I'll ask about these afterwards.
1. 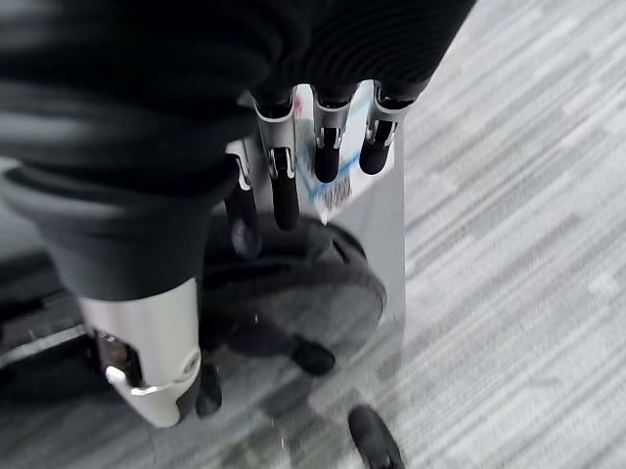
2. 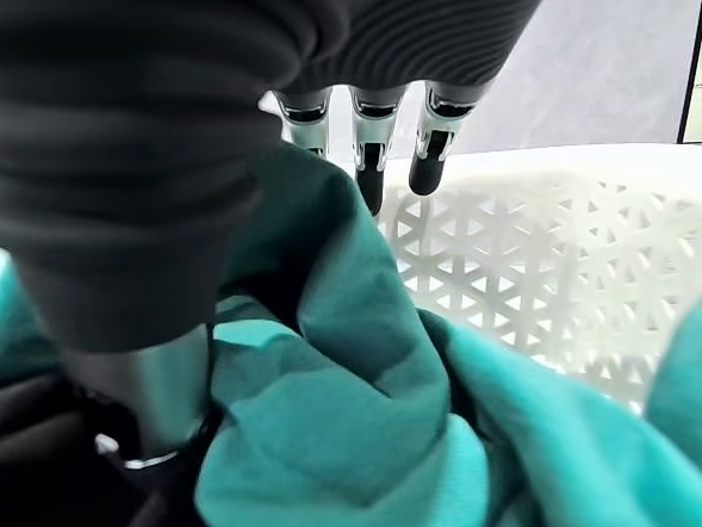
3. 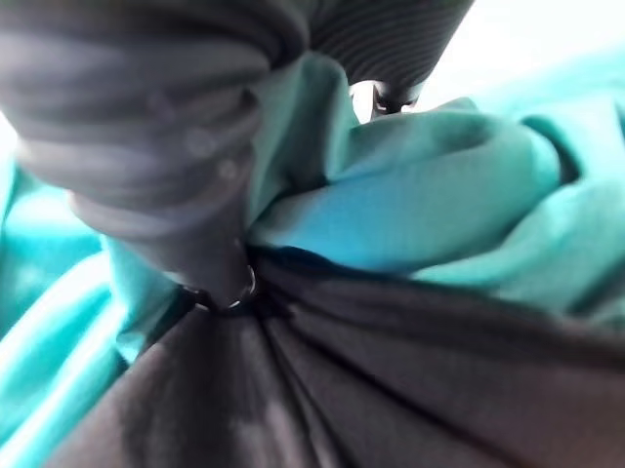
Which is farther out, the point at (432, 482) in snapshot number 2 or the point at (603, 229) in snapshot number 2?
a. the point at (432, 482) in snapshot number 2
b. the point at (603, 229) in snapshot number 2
b.
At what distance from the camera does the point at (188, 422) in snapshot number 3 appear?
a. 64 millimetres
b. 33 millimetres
a.
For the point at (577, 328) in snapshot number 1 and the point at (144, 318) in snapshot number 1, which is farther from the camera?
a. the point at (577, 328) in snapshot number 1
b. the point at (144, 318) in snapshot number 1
a.
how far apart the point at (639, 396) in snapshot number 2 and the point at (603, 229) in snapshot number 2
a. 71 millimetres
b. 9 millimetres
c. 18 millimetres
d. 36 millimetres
a.
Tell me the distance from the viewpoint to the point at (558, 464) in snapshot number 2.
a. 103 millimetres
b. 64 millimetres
b.
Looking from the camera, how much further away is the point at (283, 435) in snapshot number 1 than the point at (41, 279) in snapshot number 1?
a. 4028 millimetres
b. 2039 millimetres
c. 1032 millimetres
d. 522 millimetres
d.
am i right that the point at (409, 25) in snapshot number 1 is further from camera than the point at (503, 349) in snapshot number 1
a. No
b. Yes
a.
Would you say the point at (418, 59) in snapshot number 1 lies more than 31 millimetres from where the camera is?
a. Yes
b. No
a.
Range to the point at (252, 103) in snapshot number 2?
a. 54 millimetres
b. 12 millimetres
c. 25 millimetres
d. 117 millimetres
a.
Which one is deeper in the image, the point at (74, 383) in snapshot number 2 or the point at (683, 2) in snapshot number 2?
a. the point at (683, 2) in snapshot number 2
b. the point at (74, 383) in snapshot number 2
a.
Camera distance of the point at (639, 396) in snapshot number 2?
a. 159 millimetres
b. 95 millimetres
a.
